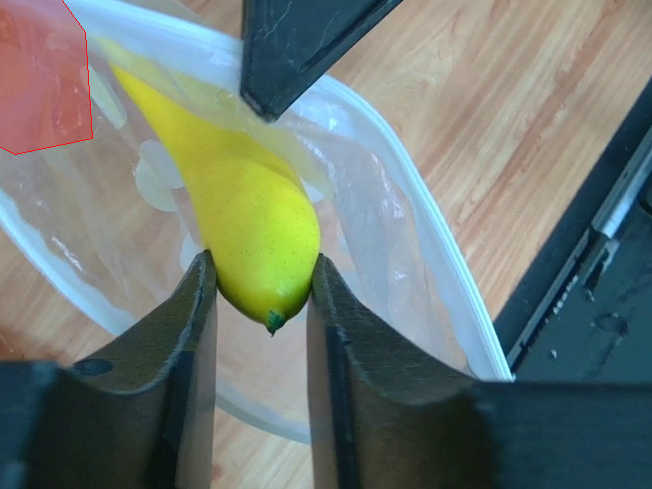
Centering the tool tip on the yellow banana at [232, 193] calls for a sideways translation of 9 mm left.
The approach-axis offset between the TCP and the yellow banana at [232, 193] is 12 mm.
